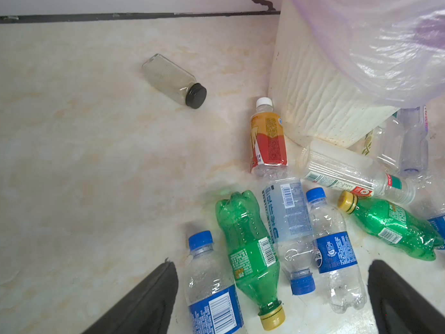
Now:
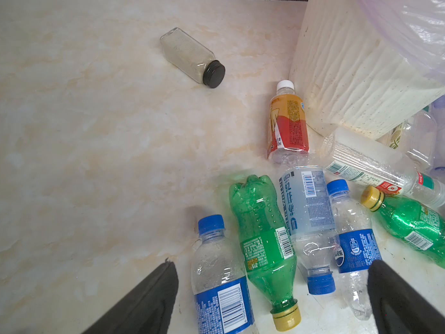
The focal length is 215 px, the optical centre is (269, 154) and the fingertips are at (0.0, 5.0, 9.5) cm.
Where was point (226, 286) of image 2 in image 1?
[216, 295]
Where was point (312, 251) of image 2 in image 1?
[293, 257]
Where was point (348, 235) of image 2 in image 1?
[325, 239]
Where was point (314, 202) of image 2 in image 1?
[293, 212]
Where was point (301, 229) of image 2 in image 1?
[282, 238]
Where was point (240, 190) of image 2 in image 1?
[225, 206]
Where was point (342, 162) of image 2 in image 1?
[317, 172]
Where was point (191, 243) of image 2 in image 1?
[183, 258]
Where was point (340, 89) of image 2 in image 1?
[311, 108]
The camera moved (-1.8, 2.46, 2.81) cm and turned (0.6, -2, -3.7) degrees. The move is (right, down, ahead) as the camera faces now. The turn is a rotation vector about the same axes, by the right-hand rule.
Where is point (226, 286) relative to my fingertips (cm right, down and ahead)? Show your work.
Same point in image 1: (216, 295)
Lens distortion: small
Corrected for the turn = (216, 295) rotated by (-0.6, 2, 3.7) degrees = (215, 294)
Disparity in x = 215 − 226 = -11 px
Pixels from centre = 215 − 269 = -54 px
Depth = (focal length × move right − pixels from centre × move ahead) / disparity = (215 × (-1.8) − (-54) × 2.81) / (-11) = (-387 − (-151.74)) / (-11) = -235.26 / (-11) = 21.4 cm
Right of the camera ≈ -4.4 cm
Down from the camera ≈ 12.3 cm
Offset = (right, down, depth) − fingertips = (-4.4, 12.3, 21.4) − (0.0, 5.0, 9.5) = (-4.4, 7.3, 11.9) cm
Would the fingertips close on that exact spot? no
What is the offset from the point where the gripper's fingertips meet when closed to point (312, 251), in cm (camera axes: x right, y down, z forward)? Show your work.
Same point in image 1: (293, 257)
Lens distortion: small
Corrected for the turn = (293, 257) rotated by (-0.6, 2, 3.7) degrees = (294, 262)
Disparity in x = 294 − 312 = -18 px
Pixels from centre = 294 − 269 = 25 px
Depth = (focal length × move right − pixels from centre × move ahead) / disparity = (215 × (-1.8) − 25 × 2.81) / (-18) = (-387 − 70.25) / (-18) = -457.25 / (-18) = 25.4 cm
Right of the camera ≈ 5.1 cm
Down from the camera ≈ 10.8 cm
Offset = (right, down, depth) − fingertips = (5.1, 10.8, 25.4) − (0.0, 5.0, 9.5) = (5.1, 5.8, 15.9) cm
Would the fingertips close on that exact spot? no
